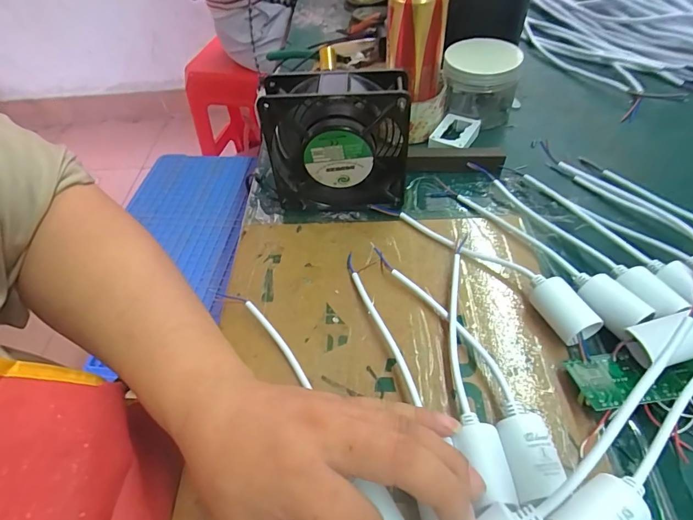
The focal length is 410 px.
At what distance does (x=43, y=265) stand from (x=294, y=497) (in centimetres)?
22.3

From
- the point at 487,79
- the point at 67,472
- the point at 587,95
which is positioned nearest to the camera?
the point at 67,472

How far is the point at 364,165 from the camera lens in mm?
359

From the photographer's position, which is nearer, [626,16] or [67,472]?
[67,472]

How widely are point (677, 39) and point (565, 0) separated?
187 millimetres

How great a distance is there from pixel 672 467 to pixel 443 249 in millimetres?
208

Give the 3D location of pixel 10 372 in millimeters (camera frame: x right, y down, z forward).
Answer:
(-163, 55, 200)

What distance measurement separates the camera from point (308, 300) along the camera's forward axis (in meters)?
0.338

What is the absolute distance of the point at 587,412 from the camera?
0.261 m

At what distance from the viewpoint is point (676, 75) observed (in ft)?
1.631

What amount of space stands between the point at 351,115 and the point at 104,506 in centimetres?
30.8

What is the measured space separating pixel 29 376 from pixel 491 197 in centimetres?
37.9

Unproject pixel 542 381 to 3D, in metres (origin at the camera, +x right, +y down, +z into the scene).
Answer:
(0.134, 0.083, 0.280)

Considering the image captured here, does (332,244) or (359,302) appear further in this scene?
(332,244)

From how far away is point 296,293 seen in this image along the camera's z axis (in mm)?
344

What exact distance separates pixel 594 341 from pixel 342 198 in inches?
9.58

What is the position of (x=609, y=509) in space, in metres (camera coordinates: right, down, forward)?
(0.128, 0.122, 0.200)

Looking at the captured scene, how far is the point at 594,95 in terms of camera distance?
19.26 inches

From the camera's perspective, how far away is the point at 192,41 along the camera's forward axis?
1.572 meters

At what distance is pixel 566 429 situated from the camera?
0.852 feet

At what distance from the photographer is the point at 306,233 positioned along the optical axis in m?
0.385

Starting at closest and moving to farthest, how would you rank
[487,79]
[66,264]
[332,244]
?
[66,264], [332,244], [487,79]

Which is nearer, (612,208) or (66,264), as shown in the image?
(66,264)
